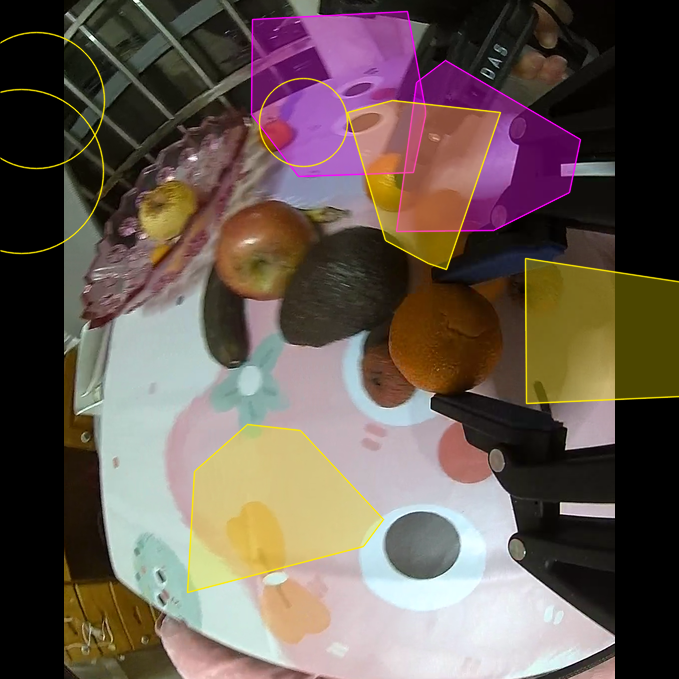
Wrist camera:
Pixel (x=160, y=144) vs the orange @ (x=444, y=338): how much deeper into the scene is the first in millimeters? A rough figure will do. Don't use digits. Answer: Four hundred millimetres.
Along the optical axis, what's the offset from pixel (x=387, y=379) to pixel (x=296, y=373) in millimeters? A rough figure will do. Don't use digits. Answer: Fifty-two millimetres.
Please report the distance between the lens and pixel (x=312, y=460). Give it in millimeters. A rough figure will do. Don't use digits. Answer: One hundred seventy-two millimetres.
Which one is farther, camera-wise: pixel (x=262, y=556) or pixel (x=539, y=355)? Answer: Pixel (x=262, y=556).
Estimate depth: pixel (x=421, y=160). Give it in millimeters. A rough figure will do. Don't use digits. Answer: One hundred fifty-three millimetres.
